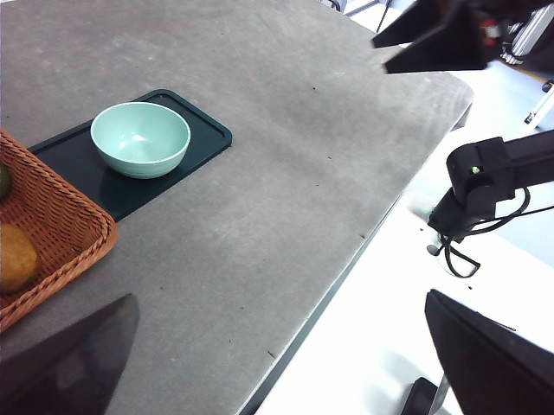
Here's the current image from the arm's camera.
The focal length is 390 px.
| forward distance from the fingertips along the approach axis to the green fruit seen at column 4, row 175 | 0.314 m |
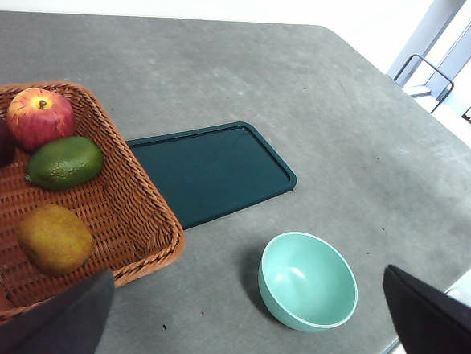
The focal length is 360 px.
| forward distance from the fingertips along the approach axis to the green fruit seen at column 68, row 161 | 0.283 m |
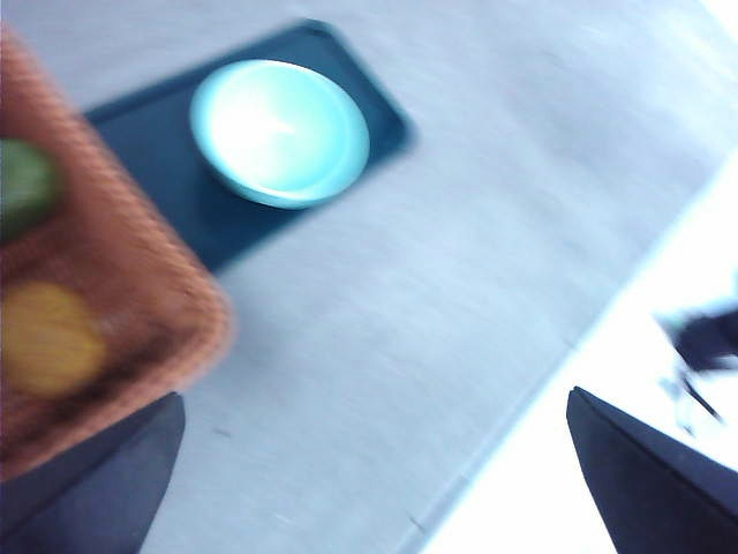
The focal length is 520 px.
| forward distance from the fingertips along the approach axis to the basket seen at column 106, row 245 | 0.238 m |
